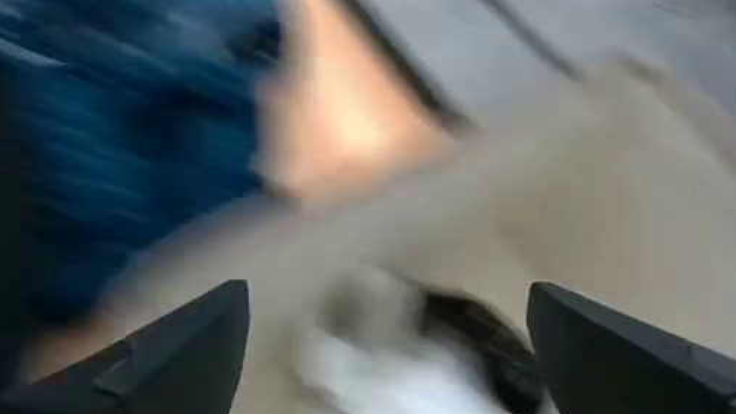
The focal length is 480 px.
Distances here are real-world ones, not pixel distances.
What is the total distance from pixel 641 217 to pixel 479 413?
16.5 centimetres

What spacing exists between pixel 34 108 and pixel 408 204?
239mm

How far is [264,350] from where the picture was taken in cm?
32.9

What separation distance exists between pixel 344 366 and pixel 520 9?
2.016 m

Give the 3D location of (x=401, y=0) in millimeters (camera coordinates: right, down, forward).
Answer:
(131, -817, 1923)

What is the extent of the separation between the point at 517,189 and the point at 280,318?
198mm

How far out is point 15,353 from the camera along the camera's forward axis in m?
0.267

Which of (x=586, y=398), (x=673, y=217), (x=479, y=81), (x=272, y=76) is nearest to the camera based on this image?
(x=586, y=398)

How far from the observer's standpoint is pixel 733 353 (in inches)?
11.60

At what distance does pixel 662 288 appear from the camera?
32.0 centimetres

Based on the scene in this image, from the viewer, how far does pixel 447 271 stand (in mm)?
410

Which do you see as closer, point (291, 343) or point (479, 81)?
point (291, 343)

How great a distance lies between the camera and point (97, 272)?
311 mm

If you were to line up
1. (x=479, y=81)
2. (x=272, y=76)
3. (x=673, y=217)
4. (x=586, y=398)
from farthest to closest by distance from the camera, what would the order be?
(x=479, y=81)
(x=272, y=76)
(x=673, y=217)
(x=586, y=398)

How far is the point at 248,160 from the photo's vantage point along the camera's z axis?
1.215ft

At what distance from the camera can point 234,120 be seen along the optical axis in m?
0.367

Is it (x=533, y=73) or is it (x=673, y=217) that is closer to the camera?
(x=673, y=217)

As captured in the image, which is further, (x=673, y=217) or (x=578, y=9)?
(x=578, y=9)

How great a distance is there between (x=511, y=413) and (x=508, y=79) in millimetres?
1650

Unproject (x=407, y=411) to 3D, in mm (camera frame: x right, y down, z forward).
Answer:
(27, 138, 317)

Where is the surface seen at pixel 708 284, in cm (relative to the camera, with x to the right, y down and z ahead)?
(20.4, 4.7, 29.0)

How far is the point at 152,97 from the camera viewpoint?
34.3 centimetres
